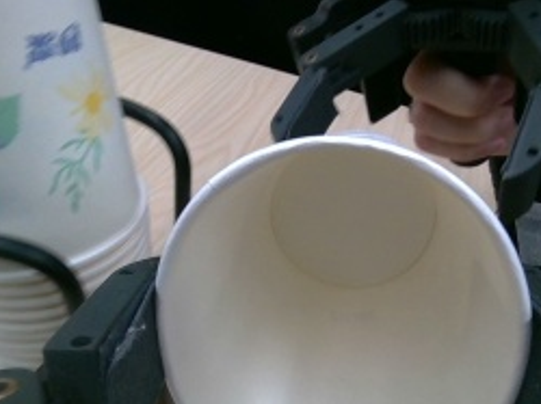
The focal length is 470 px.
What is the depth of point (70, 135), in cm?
11.8
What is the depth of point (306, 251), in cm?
14.9
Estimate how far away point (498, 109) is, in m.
0.214
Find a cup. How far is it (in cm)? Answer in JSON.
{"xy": [345, 307], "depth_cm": 13.4}
